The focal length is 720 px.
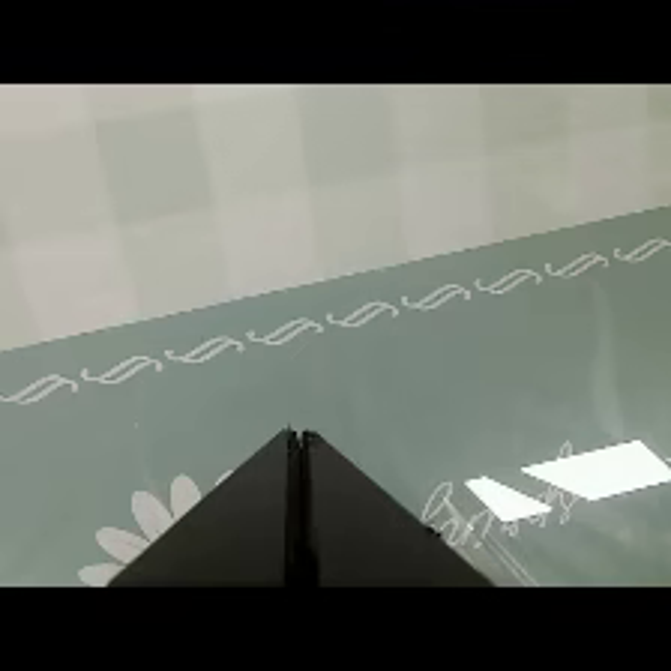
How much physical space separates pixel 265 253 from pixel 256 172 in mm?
33

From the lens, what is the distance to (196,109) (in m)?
0.28

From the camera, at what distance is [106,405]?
301mm

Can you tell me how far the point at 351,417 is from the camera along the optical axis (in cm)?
32.9

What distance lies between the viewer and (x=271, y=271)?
11.90 inches

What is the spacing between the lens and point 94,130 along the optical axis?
0.895 feet

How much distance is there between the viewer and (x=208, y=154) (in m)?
0.28

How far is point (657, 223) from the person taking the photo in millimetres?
338

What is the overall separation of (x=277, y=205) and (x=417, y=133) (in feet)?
0.22

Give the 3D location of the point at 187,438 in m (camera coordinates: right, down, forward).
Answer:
(-0.054, 0.040, 0.313)

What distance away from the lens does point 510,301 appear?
1.089 ft

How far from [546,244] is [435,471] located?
0.12m

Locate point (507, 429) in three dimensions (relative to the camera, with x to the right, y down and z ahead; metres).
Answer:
(0.095, 0.040, 0.350)

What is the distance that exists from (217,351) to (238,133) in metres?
0.09

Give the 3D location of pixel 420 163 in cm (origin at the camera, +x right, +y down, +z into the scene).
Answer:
(4.6, -7.8, 30.5)

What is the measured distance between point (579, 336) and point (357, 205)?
0.423ft

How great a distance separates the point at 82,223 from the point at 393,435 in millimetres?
166

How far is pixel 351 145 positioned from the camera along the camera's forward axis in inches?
11.68
